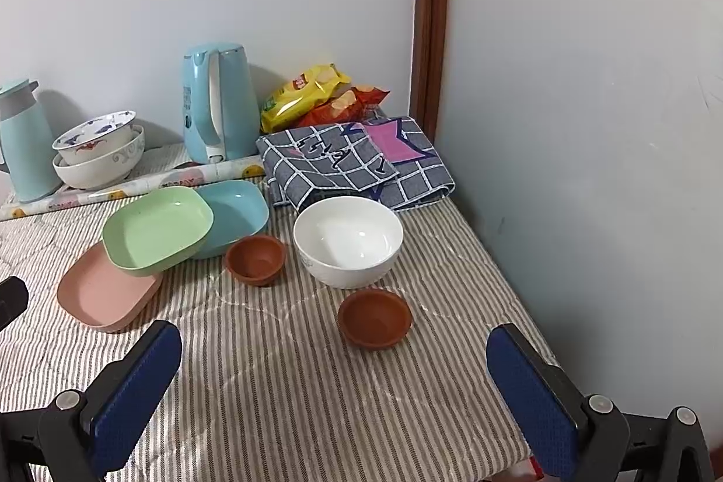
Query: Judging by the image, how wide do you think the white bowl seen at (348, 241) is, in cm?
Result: The white bowl seen at (348, 241): about 12.0 cm.
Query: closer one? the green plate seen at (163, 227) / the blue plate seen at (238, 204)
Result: The green plate is closer.
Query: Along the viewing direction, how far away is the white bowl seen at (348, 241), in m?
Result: Maybe 0.445 m.
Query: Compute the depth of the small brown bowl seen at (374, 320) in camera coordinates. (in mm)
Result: Roughly 357 mm from the viewpoint.
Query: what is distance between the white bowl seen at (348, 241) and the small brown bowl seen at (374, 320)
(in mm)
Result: Just about 119 mm.
